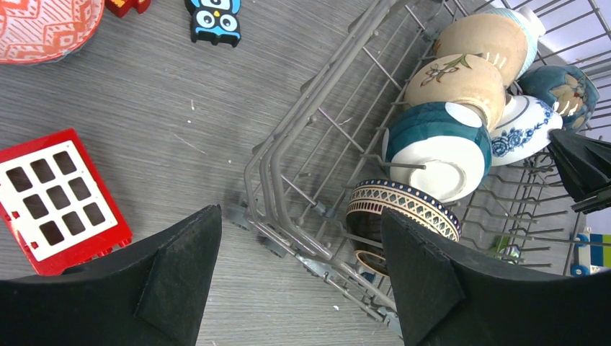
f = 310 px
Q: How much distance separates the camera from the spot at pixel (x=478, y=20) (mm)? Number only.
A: 379
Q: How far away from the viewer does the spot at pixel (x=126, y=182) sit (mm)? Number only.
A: 279
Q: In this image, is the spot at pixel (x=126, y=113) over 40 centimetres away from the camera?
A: No.
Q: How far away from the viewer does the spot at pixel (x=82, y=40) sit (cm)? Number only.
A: 22.3
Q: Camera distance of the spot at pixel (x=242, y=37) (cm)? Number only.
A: 34.2
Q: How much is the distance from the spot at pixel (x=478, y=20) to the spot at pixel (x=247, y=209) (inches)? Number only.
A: 14.1
